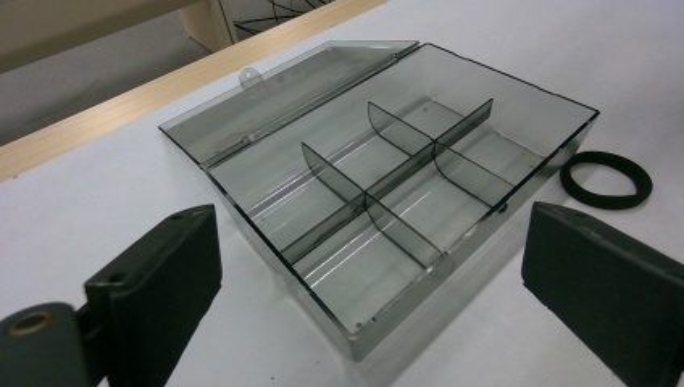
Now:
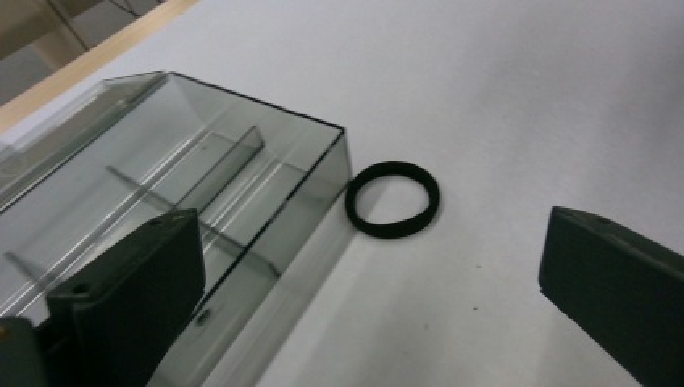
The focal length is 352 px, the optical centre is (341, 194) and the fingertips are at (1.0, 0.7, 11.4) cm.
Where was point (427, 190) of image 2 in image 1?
[634, 182]
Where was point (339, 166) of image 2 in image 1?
[578, 141]
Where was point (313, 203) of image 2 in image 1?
[546, 170]
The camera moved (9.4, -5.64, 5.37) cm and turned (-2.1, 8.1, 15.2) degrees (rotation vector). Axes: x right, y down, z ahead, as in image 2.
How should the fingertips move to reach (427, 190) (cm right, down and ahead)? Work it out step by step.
In image 1: (634, 182)
Lens distortion: small
Corrected for the turn = (634, 182) rotated by (2.1, -8.1, -15.2) degrees = (547, 108)
Parallax in x = 547 - 427 = 120 px
Pixels from centre = 547 - 341 = 206 px
Depth = (focal length * move right - pixels from centre * move ahead) / parallax = (352 * 9.4 - 206 * 5.37) / 120 = (3308.8 - 1106.22) / 120 = 2202.58 / 120 = 18.4 cm
Right of the camera = (x - centre x) * depth / focal length = (427 - 341) * 18.4 / 352 = 4.5 cm
Down from the camera = (y - centre y) * depth / focal length = (190 - 194) * 18.4 / 352 = -0.2 cm
From the fingertips = (right, down, depth) - fingertips = (4.5, -0.2, 18.4) - (1.0, 0.7, 11.4) = (3.5, -0.9, 7.0) cm
Would the fingertips close on that exact spot? no
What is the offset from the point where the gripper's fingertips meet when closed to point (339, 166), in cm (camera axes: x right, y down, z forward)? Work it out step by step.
In image 1: (578, 141)
Lens distortion: small
Corrected for the turn = (578, 141) rotated by (2.1, -8.1, -15.2) degrees = (492, 82)
Parallax in x = 492 - 339 = 153 px
Pixels from centre = 492 - 341 = 151 px
Depth = (focal length * move right - pixels from centre * move ahead) / parallax = (352 * 9.4 - 151 * 5.37) / 153 = (3308.8 - 810.87) / 153 = 2497.93 / 153 = 16.3 cm
Right of the camera = (x - centre x) * depth / focal length = (339 - 341) * 16.3 / 352 = -0.1 cm
Down from the camera = (y - centre y) * depth / focal length = (166 - 194) * 16.3 / 352 = -1.3 cm
From the fingertips = (right, down, depth) - fingertips = (-0.1, -1.3, 16.3) - (1.0, 0.7, 11.4) = (-1.1, -2.0, 4.9) cm
Would the fingertips close on that exact spot? no
